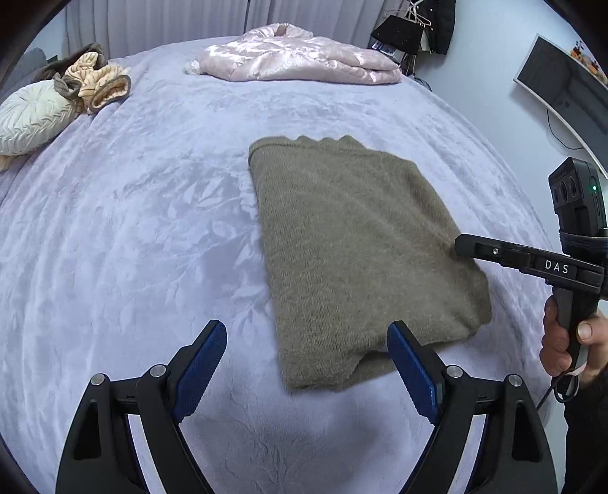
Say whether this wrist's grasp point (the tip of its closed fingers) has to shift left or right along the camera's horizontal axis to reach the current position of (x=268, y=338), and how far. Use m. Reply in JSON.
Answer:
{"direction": "left", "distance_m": 0.030}

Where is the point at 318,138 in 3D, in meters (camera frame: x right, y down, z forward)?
(0.019, -0.178, 0.315)

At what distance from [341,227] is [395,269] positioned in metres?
0.063

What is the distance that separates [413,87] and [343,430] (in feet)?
2.792

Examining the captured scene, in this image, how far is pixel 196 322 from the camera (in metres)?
0.185

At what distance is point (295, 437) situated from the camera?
0.150 meters

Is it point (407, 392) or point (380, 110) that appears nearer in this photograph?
point (407, 392)

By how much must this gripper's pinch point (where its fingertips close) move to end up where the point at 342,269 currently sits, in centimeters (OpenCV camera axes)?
(3.0, -2.7, 5.8)

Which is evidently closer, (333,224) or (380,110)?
(333,224)

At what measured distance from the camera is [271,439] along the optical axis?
14.7 cm

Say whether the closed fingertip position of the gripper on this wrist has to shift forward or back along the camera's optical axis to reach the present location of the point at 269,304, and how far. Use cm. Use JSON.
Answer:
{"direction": "forward", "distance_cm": 7.1}

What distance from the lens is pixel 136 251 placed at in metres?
0.203

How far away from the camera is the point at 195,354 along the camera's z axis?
0.082m

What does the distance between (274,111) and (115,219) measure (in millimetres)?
299

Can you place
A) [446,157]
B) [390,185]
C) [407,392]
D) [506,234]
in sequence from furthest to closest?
[446,157] → [506,234] → [390,185] → [407,392]

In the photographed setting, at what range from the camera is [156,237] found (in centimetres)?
21.4

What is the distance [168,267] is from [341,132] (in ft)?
1.018

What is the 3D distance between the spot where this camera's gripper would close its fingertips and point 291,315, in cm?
4.2

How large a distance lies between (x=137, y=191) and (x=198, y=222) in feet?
0.381

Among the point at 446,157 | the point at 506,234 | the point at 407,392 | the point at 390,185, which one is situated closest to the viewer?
the point at 407,392

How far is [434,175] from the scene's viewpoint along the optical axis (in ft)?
1.075

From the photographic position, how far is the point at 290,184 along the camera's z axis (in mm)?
228

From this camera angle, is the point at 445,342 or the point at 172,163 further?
the point at 172,163

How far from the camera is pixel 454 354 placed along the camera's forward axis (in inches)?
7.66

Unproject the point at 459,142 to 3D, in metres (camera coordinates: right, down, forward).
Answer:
(0.348, -0.265, 0.397)

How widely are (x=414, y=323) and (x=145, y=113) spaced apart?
0.556m

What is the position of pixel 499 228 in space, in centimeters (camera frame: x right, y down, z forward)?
(33.5, -5.3, 30.0)
